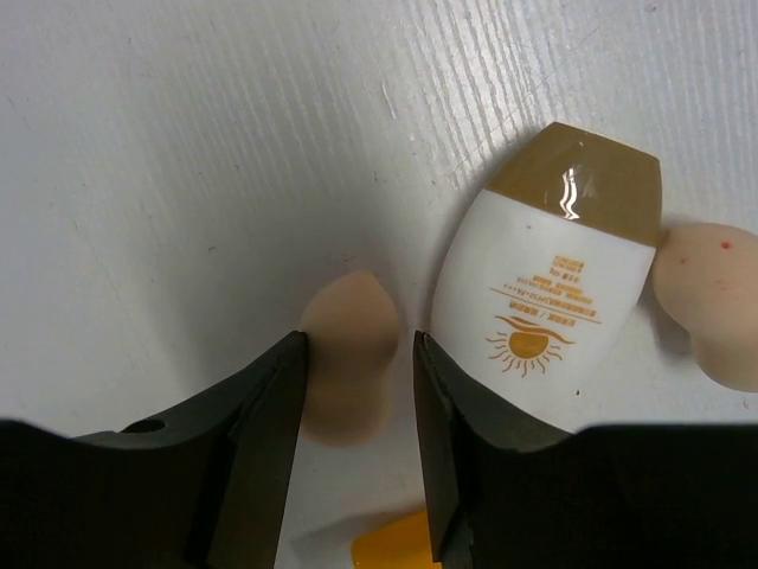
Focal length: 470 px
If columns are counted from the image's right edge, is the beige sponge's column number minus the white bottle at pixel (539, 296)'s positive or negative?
Positive
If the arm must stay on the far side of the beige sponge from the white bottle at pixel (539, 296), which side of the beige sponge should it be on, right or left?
Left
